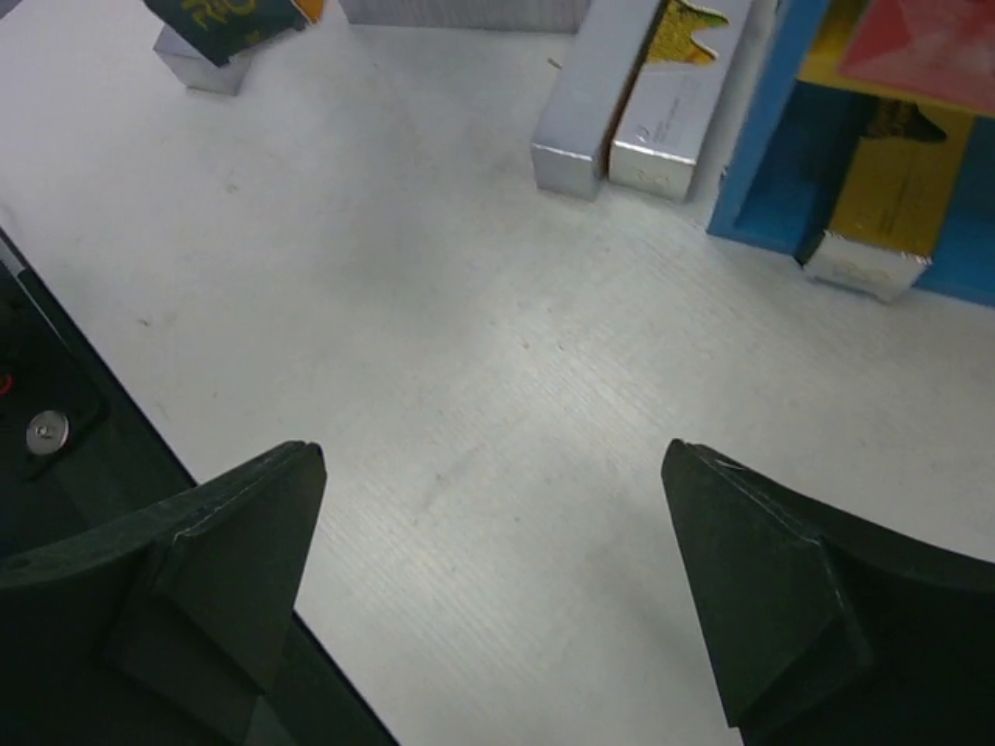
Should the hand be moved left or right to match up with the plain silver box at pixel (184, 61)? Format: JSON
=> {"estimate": "left"}
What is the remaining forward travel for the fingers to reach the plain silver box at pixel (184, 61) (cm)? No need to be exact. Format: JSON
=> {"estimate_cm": 34}
